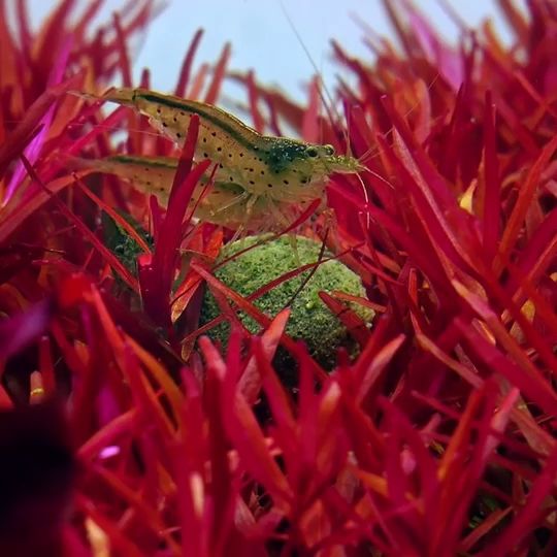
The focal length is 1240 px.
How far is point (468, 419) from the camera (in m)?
0.133
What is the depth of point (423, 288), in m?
0.165
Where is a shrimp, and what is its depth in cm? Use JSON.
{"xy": [241, 148], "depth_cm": 18.1}
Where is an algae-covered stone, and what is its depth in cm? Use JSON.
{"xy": [280, 296], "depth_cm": 17.3}
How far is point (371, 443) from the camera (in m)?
0.137
